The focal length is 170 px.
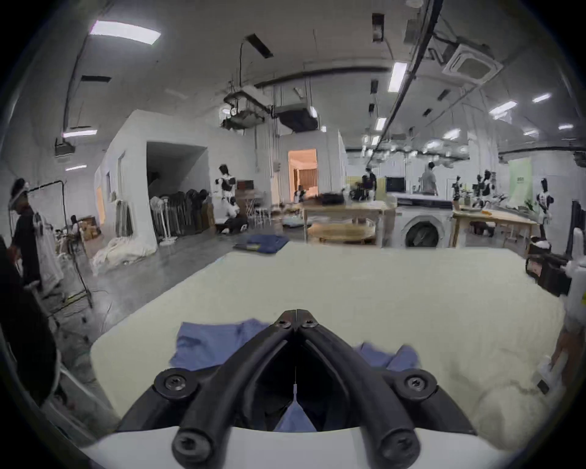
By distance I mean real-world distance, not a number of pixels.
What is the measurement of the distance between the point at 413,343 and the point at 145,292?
7.936 feet

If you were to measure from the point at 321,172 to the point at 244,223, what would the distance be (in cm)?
377.7

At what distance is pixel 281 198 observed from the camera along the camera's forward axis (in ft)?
22.08

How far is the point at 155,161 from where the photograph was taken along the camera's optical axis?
3.92m

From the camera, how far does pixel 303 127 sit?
5.35 m

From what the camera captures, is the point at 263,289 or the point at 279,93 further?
the point at 279,93

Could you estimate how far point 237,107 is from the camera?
4307 mm

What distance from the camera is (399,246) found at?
1370 mm

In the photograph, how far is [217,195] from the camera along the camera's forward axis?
11.368 ft

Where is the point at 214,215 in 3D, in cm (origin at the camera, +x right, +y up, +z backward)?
(-227.1, 55.6, -467.9)

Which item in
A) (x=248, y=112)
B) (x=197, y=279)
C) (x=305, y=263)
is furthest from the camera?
(x=248, y=112)

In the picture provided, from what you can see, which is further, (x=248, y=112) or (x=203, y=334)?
(x=248, y=112)

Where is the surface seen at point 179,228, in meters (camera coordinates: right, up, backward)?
(-2.986, 0.161, -3.942)

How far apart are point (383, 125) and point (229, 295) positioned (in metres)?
7.91

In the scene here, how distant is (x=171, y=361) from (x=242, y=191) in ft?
17.31

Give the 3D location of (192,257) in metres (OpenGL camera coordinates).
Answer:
(-1.648, -0.373, -2.513)

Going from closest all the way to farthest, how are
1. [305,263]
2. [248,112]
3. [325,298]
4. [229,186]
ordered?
[325,298], [305,263], [229,186], [248,112]

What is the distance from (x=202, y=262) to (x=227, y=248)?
621 mm

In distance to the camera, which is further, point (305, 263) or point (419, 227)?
point (419, 227)

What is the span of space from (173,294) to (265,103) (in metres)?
5.11

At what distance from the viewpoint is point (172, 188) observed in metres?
5.00

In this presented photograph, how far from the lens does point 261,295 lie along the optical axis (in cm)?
54.5

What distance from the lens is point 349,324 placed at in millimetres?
393
